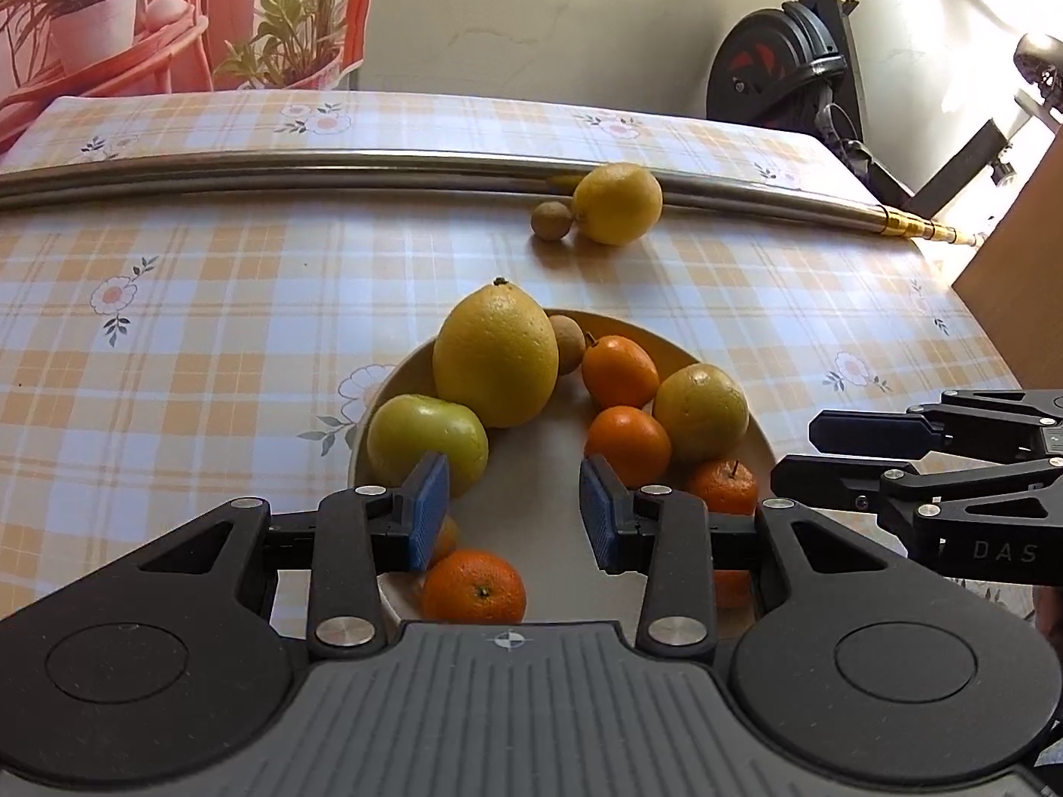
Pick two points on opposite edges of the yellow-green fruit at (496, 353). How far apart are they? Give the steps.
Actual size ~ 5.5 cm
Edge pixels: (445, 320), (552, 390)
Apparent size = sqrt((552 - 445)**2 + (390 - 320)**2) = 128 px
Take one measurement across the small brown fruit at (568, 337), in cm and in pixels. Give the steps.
Actual size ~ 2.7 cm
Edge pixels: (565, 316), (574, 370)
Apparent size = sqrt((574 - 565)**2 + (370 - 316)**2) = 55 px
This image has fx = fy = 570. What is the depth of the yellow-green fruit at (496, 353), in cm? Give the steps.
Distance = focal length * actual size / apparent size = 570 * 5.5 / 128 = 24.5 cm
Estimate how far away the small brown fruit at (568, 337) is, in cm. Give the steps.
Distance = focal length * actual size / apparent size = 570 * 2.7 / 55 = 28.0 cm
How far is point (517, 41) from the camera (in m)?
1.370
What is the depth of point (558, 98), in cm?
153.1
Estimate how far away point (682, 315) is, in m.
0.350
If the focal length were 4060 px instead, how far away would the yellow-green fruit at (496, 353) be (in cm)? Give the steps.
Distance = focal length * actual size / apparent size = 4060 * 5.5 / 128 = 174.5 cm
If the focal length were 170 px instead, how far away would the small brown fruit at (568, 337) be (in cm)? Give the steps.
Distance = focal length * actual size / apparent size = 170 * 2.7 / 55 = 8.3 cm
